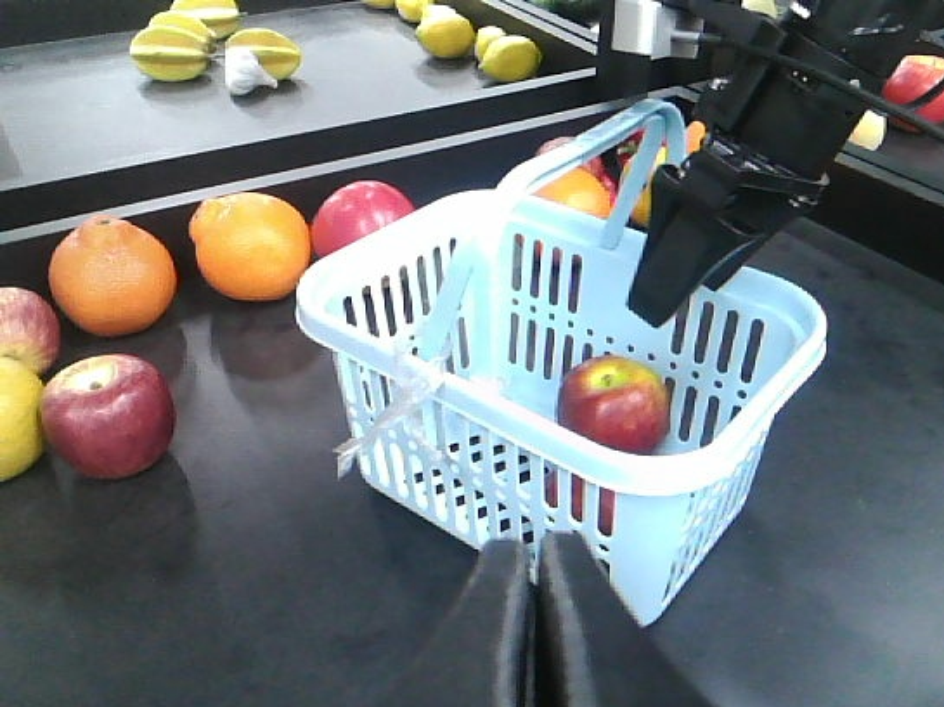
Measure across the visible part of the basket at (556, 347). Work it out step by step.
Physical size ~ 28.9 cm
Opposite edges: (447, 197), (706, 552)
Size in the image = sqrt((706 - 447)**2 + (552 - 197)**2) = 439 px
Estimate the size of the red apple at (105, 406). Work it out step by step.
Physical size ~ 8.4 cm
Opposite edges: (89, 357), (128, 475)
Size in the image = sqrt((128 - 89)**2 + (475 - 357)**2) = 124 px
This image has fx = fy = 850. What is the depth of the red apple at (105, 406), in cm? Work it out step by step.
Distance = focal length * physical size / size in the image = 850 * 8.4 / 124 = 57.6 cm
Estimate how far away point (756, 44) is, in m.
0.385
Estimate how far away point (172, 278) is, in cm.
72.5
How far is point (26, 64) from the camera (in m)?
1.251
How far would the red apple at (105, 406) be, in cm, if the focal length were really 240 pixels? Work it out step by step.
Distance = focal length * physical size / size in the image = 240 * 8.4 / 124 = 16.3 cm
